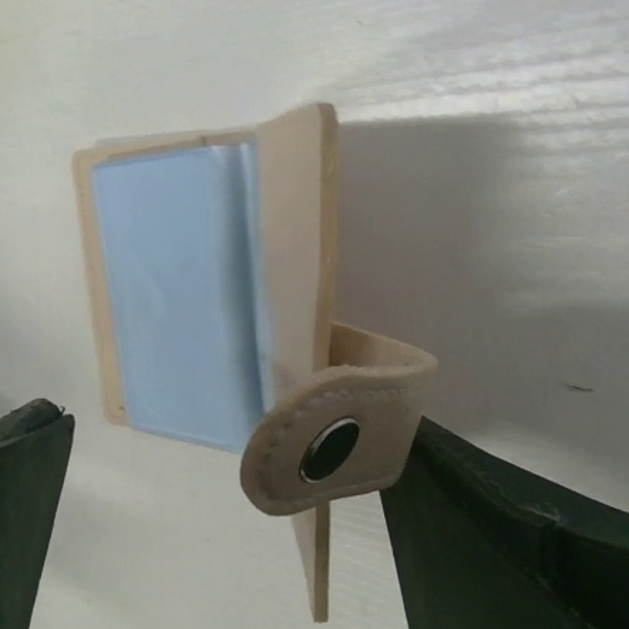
Question: Dragging the pale blue VIP card at (177, 198) to the right in the image: toward the centre or away from the centre?
Answer: Toward the centre.

Question: To slide the pale blue VIP card at (177, 198) to the horizontal centre of the photo, which way should it move, right or left?
Answer: Right.

